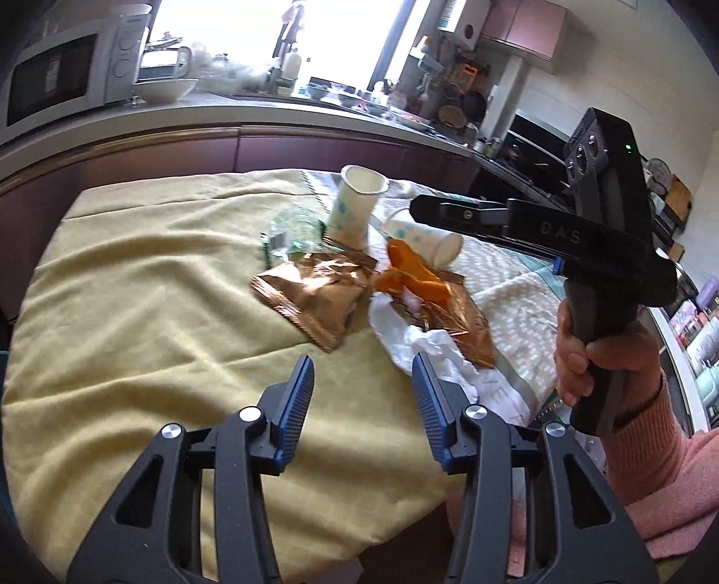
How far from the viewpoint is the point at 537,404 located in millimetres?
213

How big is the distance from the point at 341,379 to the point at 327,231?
0.538ft

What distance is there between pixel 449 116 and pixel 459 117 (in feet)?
0.231

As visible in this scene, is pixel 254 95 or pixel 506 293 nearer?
pixel 506 293

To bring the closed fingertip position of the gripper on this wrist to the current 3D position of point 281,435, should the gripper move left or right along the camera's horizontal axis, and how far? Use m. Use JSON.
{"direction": "left", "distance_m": 0.025}

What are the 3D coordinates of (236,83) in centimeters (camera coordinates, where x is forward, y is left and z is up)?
(74.8, 48.1, 79.1)

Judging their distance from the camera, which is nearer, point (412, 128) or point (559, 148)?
point (412, 128)

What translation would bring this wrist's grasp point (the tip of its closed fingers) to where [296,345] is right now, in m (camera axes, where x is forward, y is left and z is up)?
(0.055, 0.045, -0.003)

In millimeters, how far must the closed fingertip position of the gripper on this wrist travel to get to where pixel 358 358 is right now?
66

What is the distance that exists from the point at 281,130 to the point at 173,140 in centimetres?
27.3

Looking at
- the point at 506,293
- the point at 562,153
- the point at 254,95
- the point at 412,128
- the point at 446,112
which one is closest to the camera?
the point at 506,293

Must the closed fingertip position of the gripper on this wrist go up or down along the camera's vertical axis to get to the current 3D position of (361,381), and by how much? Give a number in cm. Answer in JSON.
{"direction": "down", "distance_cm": 2.7}

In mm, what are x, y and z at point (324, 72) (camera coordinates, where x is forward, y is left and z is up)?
(1146, 205, 1186)

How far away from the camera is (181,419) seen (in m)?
0.116

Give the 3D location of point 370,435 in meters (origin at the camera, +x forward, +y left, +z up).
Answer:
(0.150, -0.005, -0.087)

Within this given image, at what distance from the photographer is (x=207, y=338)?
0.532 ft

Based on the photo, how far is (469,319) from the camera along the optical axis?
0.238 metres

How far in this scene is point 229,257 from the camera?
22.6 cm

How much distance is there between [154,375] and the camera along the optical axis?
12.4 cm

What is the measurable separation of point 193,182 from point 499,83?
2204mm

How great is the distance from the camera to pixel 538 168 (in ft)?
4.233

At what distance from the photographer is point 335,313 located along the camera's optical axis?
0.206 metres

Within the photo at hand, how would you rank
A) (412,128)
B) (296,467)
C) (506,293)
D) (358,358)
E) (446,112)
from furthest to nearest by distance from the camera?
(446,112), (412,128), (506,293), (358,358), (296,467)

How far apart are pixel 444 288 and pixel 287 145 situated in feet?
1.967

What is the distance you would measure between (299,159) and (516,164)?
1.377 meters

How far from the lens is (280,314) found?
0.199 metres

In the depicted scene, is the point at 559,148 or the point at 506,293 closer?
the point at 506,293
